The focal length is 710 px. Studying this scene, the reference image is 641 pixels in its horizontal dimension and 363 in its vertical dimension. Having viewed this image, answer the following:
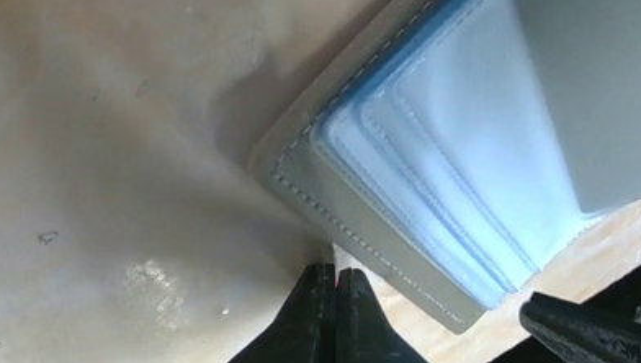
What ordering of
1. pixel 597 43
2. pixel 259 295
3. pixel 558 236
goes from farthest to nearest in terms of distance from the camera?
pixel 558 236 > pixel 259 295 > pixel 597 43

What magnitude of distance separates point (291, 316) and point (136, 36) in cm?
4.7

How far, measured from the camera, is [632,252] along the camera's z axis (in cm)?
22.8

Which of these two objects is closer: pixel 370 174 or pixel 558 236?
pixel 370 174

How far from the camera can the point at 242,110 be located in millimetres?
113

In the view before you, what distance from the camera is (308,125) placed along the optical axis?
118 millimetres

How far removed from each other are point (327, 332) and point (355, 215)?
0.109ft

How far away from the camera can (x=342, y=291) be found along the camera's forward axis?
12.4 cm

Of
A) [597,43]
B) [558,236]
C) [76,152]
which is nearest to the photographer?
[76,152]

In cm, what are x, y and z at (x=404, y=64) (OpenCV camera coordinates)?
(1.4, -1.9, 11.4)

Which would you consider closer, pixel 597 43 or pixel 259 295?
pixel 597 43

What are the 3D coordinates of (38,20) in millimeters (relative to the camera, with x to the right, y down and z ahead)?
(-35, -20, 88)

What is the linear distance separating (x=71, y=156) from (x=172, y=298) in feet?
0.131

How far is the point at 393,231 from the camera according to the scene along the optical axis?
0.140 meters

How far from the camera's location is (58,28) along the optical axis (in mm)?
90

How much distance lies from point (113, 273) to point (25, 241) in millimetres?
18

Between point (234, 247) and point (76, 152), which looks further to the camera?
point (234, 247)

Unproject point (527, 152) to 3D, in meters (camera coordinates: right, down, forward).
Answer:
(0.042, -0.006, 0.142)

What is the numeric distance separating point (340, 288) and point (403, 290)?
0.112ft

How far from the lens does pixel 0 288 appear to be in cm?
11.1

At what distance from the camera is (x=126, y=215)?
0.114 metres

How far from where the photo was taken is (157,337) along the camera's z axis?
0.449ft

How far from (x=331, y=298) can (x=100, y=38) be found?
56 millimetres
